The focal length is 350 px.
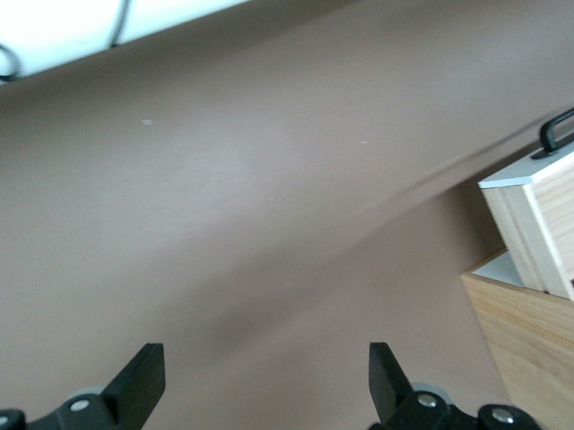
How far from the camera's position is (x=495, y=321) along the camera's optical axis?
537mm

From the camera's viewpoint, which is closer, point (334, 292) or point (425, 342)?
point (334, 292)

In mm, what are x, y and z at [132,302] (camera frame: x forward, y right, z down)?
(467, -213, 113)

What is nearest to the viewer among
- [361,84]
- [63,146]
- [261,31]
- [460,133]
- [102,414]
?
[102,414]

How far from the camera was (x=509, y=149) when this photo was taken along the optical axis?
575 millimetres

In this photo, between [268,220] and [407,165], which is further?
[407,165]

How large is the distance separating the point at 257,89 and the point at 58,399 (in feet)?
1.624

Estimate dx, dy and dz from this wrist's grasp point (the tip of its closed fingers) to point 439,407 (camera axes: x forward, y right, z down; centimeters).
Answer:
(-6.4, 5.4, -0.7)

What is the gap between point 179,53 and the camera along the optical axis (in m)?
0.463

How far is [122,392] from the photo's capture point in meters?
0.114

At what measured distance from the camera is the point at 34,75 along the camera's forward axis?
43.2 cm

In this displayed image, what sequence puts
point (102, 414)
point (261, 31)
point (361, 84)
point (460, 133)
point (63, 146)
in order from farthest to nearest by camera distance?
point (460, 133), point (361, 84), point (261, 31), point (63, 146), point (102, 414)

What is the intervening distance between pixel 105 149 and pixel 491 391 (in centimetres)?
71.9

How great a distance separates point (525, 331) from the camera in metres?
0.485

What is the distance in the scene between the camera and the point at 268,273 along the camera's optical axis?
1.651 ft

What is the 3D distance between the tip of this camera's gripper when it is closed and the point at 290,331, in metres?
0.365

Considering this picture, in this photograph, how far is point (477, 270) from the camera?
56.5 cm

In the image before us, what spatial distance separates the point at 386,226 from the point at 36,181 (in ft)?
1.589

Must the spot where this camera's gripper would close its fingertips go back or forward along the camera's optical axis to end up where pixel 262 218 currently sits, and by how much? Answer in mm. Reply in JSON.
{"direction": "forward", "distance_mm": 333}

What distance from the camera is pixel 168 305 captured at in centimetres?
47.6

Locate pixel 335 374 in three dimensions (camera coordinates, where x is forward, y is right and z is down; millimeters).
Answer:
(532, 71, 239)

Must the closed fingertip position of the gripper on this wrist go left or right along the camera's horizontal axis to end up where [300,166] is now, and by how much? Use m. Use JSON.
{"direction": "right", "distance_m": 0.026}

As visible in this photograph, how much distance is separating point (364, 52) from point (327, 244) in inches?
11.48

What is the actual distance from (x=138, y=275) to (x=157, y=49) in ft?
0.993

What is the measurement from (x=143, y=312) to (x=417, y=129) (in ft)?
1.588

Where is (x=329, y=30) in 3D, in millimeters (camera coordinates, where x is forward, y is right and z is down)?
(503, 58, -274)
